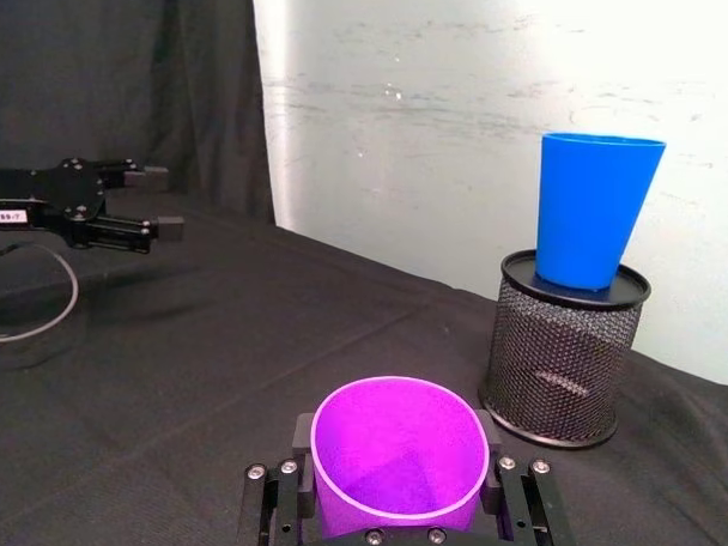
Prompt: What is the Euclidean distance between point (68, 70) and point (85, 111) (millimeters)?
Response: Between point (68, 70) and point (85, 111), the distance is 64 mm.

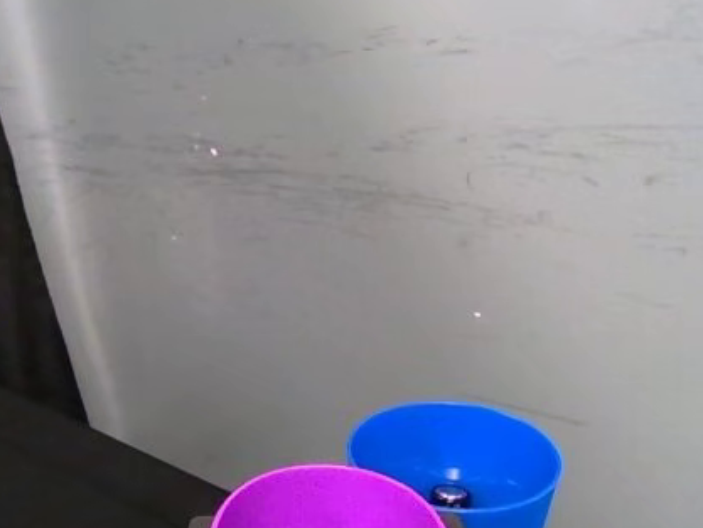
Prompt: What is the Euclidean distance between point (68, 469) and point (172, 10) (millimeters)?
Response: Between point (68, 469) and point (172, 10), the distance is 503 mm.

